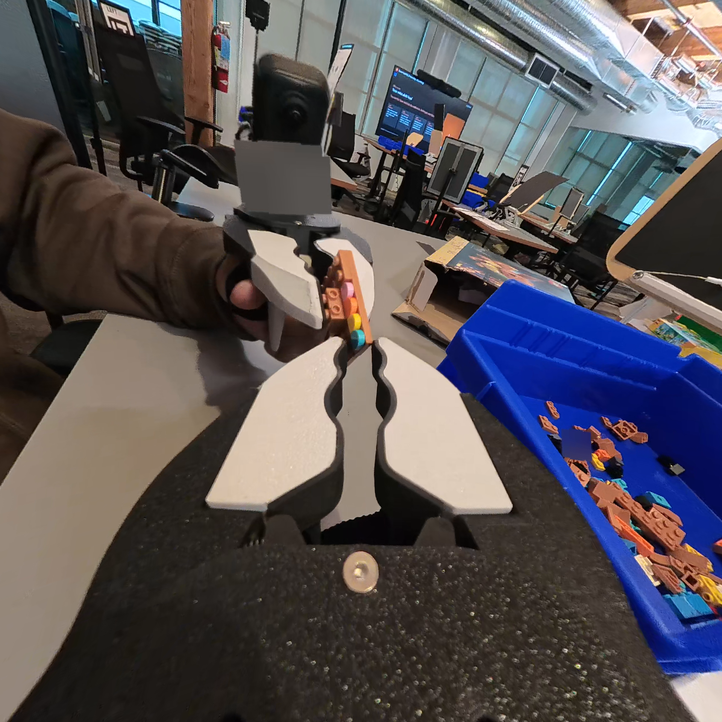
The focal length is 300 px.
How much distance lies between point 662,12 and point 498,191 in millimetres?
2859

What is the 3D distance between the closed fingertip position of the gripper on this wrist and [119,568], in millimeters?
110

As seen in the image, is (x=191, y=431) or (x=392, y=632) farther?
(x=191, y=431)

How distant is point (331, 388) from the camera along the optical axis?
0.097m

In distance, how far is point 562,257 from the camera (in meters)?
3.739

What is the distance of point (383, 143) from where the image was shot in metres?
4.459

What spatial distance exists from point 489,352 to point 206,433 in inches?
9.87

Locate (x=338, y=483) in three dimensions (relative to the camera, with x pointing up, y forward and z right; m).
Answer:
(-0.031, 0.076, -0.006)

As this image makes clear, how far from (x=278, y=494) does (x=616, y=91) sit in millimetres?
7804

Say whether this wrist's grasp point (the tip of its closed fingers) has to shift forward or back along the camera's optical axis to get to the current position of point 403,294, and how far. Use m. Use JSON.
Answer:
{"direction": "forward", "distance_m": 0.395}

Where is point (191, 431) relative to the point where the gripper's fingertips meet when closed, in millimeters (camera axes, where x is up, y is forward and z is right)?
(-60, 80, -125)

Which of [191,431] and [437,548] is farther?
[191,431]

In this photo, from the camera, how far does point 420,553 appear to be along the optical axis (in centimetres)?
5.2

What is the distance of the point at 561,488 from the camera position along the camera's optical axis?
0.224ft

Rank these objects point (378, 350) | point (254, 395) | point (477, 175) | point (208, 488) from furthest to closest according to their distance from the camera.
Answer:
point (477, 175), point (378, 350), point (254, 395), point (208, 488)

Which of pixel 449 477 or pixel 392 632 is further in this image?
pixel 449 477

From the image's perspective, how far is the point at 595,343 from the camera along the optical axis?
0.290 m

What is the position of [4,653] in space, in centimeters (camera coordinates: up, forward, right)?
(-12.1, 12.5, -14.7)

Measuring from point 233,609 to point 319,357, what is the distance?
0.077 meters

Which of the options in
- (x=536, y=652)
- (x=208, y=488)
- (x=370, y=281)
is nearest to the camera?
(x=536, y=652)

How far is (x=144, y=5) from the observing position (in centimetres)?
394.2

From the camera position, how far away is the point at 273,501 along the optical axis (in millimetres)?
64

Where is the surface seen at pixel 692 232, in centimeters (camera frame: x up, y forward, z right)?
(18.1, 42.6, 46.6)

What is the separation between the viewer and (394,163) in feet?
10.772

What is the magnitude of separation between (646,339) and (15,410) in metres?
0.540

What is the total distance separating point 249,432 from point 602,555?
80mm

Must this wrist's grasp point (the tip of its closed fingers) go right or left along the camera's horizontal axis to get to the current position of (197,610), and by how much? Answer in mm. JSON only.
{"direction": "left", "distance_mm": 24}
